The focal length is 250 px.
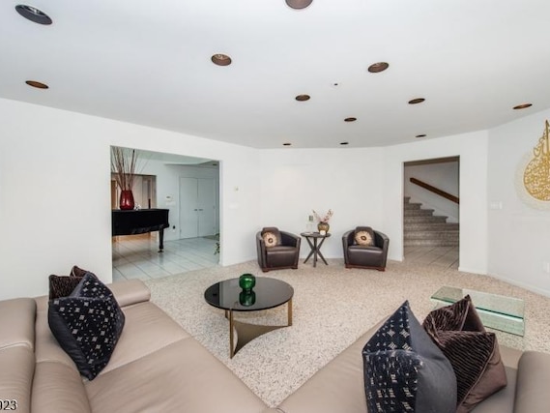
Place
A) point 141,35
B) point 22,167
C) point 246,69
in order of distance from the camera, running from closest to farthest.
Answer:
1. point 141,35
2. point 246,69
3. point 22,167

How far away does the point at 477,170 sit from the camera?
4.37 metres

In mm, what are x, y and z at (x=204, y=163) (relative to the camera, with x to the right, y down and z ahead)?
(-2354, -1415, 8315)

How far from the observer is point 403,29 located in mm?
1717

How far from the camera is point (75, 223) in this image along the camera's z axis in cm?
338

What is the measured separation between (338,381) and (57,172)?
3951 millimetres

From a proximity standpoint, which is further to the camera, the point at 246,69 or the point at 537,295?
the point at 537,295

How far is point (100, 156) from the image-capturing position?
3537 millimetres

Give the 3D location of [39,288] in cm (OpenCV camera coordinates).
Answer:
(-299, 104, 315)

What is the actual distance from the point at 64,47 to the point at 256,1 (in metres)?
1.59

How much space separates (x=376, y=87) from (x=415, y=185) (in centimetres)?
652

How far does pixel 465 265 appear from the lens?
4493 millimetres

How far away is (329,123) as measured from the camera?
3.76 m

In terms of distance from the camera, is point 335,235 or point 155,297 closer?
point 155,297

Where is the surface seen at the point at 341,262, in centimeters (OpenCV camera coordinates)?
(139, 117, 522)

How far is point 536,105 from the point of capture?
3.20 metres

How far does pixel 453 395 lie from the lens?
2.65ft

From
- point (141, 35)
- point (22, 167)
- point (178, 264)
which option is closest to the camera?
point (141, 35)

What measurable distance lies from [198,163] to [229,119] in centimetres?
496

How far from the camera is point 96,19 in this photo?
64.1 inches

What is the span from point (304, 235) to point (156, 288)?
281 centimetres

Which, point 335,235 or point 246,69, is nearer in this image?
point 246,69

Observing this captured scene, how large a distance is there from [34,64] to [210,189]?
674 cm
